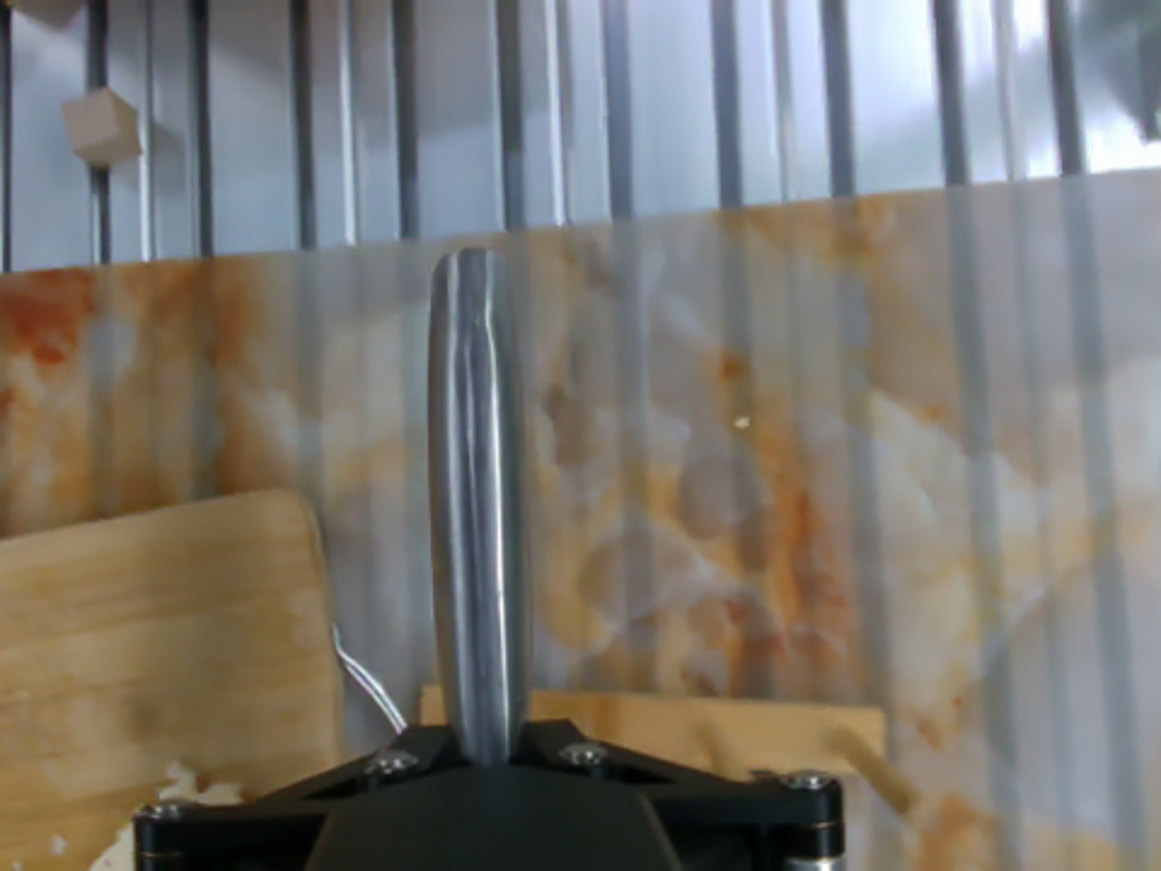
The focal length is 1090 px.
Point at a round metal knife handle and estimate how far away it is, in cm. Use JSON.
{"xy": [480, 717], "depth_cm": 14.8}
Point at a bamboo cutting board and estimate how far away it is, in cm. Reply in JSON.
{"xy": [56, 661], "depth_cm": 39.4}
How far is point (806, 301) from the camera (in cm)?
39.7
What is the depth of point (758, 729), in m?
0.38
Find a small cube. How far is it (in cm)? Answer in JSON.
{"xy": [97, 117], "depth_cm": 40.8}
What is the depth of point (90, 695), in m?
0.39
